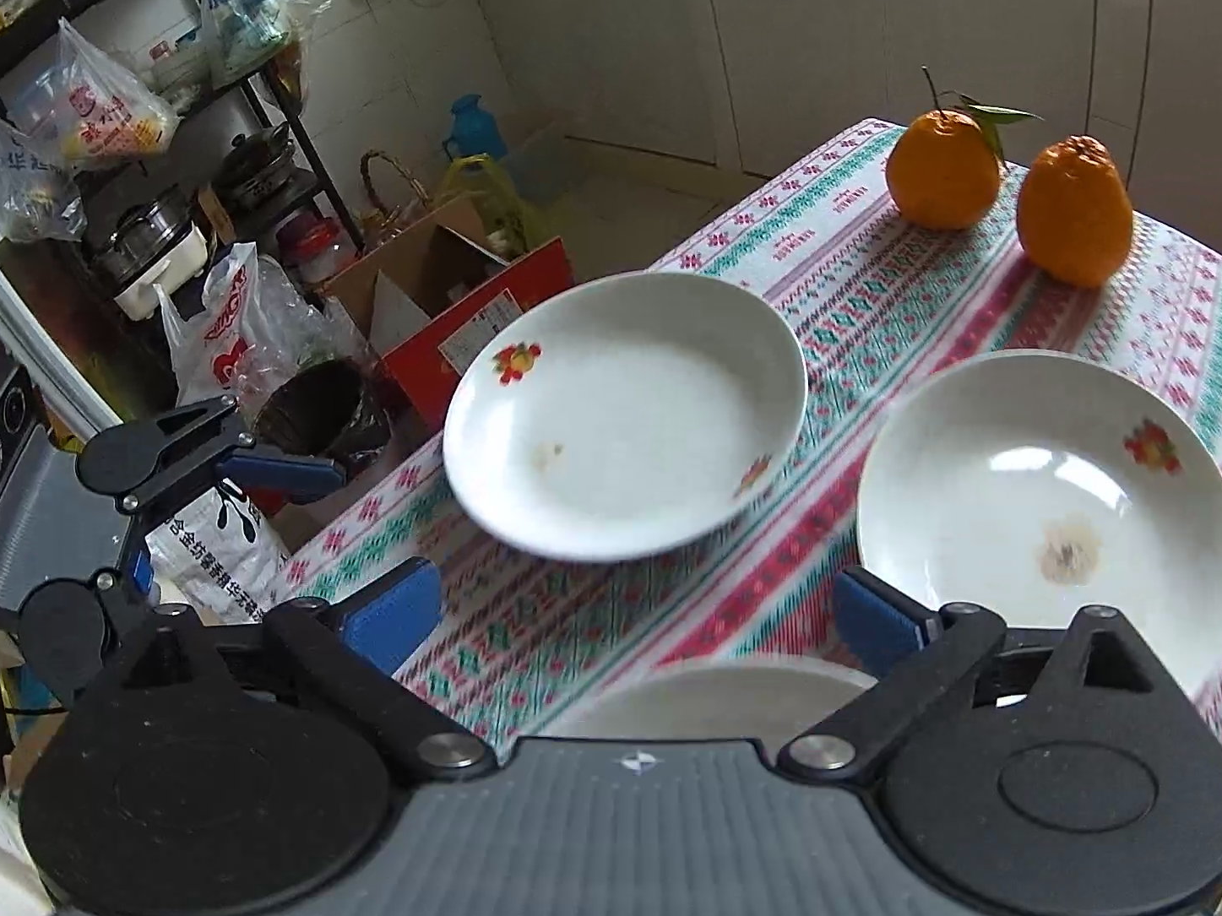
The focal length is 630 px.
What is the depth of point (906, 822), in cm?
4.5
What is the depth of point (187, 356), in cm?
102.9
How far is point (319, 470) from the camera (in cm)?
24.6
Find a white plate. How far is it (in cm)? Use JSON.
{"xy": [633, 409], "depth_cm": 33.6}
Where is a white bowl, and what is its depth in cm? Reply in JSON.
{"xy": [769, 699], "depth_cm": 20.3}
